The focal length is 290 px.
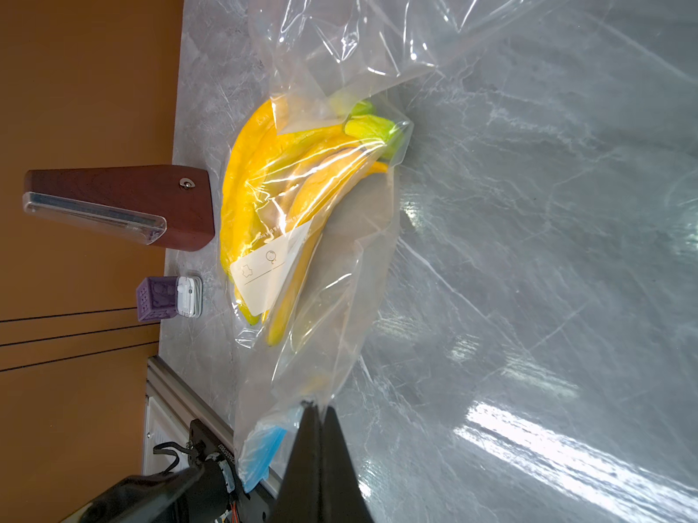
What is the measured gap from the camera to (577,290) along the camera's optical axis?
18.0 centimetres

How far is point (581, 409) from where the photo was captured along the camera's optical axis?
0.180 metres

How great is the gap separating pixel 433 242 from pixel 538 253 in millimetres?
64

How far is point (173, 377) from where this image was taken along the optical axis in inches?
20.10

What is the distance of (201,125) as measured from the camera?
45.3cm

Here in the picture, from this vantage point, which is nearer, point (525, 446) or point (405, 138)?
point (525, 446)

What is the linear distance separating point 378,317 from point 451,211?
9.9cm

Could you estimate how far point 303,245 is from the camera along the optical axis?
23.1 centimetres

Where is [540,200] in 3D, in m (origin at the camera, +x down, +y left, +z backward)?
(-0.035, -0.115, -0.191)

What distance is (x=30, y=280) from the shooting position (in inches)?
16.33

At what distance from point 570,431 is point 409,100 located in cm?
23.2

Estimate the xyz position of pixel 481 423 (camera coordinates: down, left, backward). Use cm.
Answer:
(10.2, -8.8, -20.9)

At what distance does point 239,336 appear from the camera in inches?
14.83

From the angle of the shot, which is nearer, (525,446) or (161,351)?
(525,446)

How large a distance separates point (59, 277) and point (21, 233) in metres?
0.080

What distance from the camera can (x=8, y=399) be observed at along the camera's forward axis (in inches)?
16.30

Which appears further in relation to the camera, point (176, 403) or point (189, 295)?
point (176, 403)
